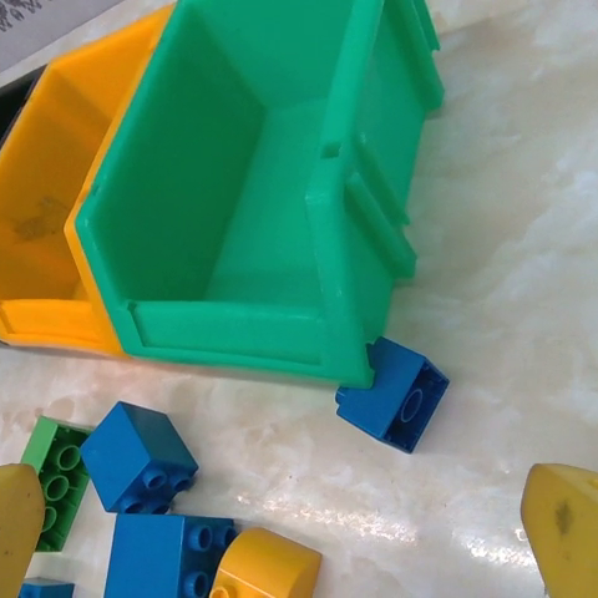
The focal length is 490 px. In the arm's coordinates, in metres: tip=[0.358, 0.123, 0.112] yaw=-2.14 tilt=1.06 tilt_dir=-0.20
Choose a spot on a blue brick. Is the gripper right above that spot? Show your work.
Blue brick: at (140, 464)
Spot straight below the gripper: (437, 523)
Offset right in the image ≈ -0.114 m
Offset up in the image ≈ 0.026 m
Image right, in the arm's axes = (cos(yaw), sin(yaw)) = (cos(-2.14), sin(-2.14)) = (-0.539, -0.842)
Image up, in the arm's axes = (-sin(yaw), cos(yaw)) = (0.842, -0.539)
Move = offset right * image right + offset up * image up = -0.114 * (-0.539, -0.842) + 0.026 * (0.842, -0.539) = (0.083, 0.082) m
New position = tip + move = (0.358, 0.123) + (0.083, 0.082) = (0.441, 0.205) m
Distance to move = sqrt(0.083^2 + 0.082^2) = 0.117 m
Lined up (within 0.02 m)? 0.117 >= 0.02, so no
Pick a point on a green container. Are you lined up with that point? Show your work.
Green container: at (239, 223)
Spot straight below the gripper: (437, 523)
Offset right in the image ≈ -0.083 m
Offset up in the image ≈ 0.155 m
Image right, in the arm's axes = (cos(yaw), sin(yaw)) = (cos(-2.14), sin(-2.14)) = (-0.539, -0.842)
Image up, in the arm's axes = (-sin(yaw), cos(yaw)) = (0.842, -0.539)
Move = offset right * image right + offset up * image up = -0.083 * (-0.539, -0.842) + 0.155 * (0.842, -0.539) = (0.175, -0.014) m
New position = tip + move = (0.358, 0.123) + (0.175, -0.014) = (0.533, 0.109) m
Distance to move = sqrt(0.175^2 + (-0.014)^2) = 0.176 m
Lined up (within 0.02 m)? 0.176 >= 0.02, so no
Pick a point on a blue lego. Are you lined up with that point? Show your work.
Blue lego: at (395, 410)
Spot straight below the gripper: (437, 523)
Offset right in the image ≈ 0.000 m
Offset up in the image ≈ 0.032 m
Image right, in the arm's axes = (cos(yaw), sin(yaw)) = (cos(-2.14), sin(-2.14)) = (-0.539, -0.842)
Image up, in the arm's axes = (-sin(yaw), cos(yaw)) = (0.842, -0.539)
Move = offset right * image right + offset up * image up = 0.000 * (-0.539, -0.842) + 0.032 * (0.842, -0.539) = (0.027, -0.017) m
New position = tip + move = (0.358, 0.123) + (0.027, -0.017) = (0.385, 0.106) m
Distance to move = sqrt(0.027^2 + (-0.017)^2) = 0.032 m
Lined up (within 0.02 m)? 0.032 >= 0.02, so no
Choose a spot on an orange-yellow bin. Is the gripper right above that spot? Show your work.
Orange-yellow bin: at (15, 248)
Spot straight below the gripper: (437, 523)
Offset right in the image ≈ -0.213 m
Offset up in the image ≈ 0.156 m
Image right, in the arm's axes = (cos(yaw), sin(yaw)) = (cos(-2.14), sin(-2.14)) = (-0.539, -0.842)
Image up, in the arm's axes = (-sin(yaw), cos(yaw)) = (0.842, -0.539)
Move = offset right * image right + offset up * image up = -0.213 * (-0.539, -0.842) + 0.156 * (0.842, -0.539) = (0.246, 0.095) m
New position = tip + move = (0.358, 0.123) + (0.246, 0.095) = (0.604, 0.218) m
Distance to move = sqrt(0.246^2 + 0.095^2) = 0.264 m
Lined up (within 0.02 m)? 0.264 >= 0.02, so no
